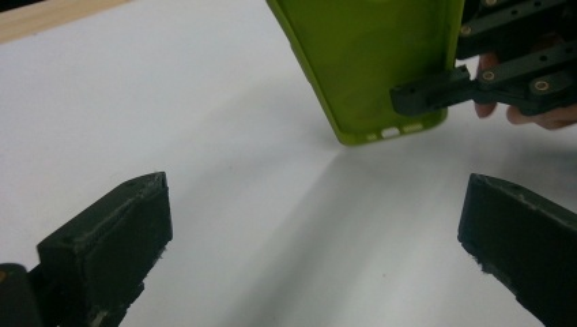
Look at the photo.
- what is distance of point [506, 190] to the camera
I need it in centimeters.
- approximately 7.3 centimeters
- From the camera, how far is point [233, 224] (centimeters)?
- approximately 19.0 centimeters
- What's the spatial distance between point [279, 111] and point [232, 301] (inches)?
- approximately 6.2 inches
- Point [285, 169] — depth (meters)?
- approximately 0.221 meters
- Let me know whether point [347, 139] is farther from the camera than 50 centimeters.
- no
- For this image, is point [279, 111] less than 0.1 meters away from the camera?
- no
